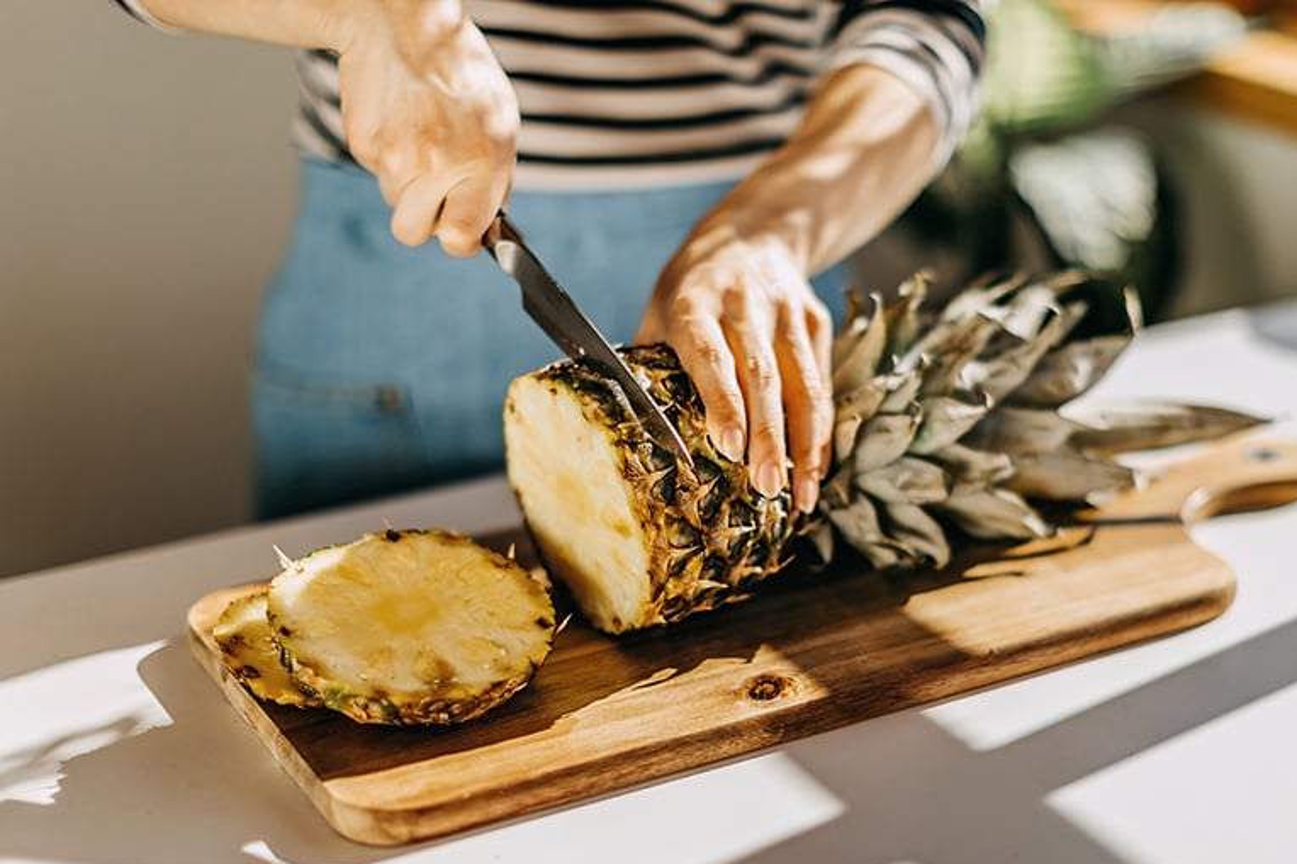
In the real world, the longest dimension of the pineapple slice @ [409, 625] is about 0.104 meters.
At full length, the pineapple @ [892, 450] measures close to 0.301 meters.
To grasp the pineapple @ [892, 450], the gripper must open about 0.110 meters.
